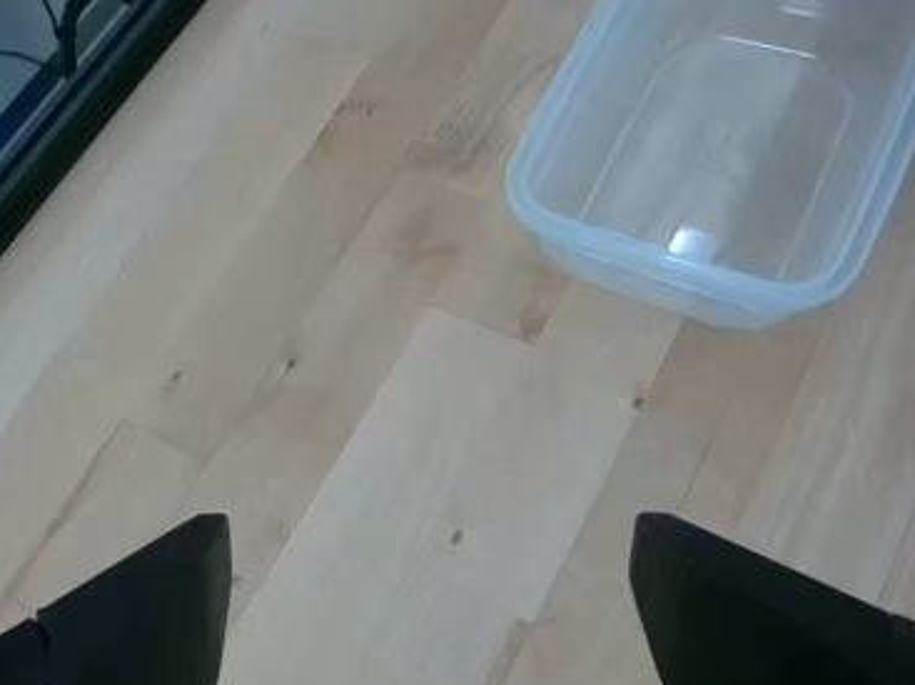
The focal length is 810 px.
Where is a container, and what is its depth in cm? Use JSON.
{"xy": [719, 145], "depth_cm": 34.0}
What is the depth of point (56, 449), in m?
0.343
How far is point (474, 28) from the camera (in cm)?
39.5
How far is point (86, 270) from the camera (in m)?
0.379
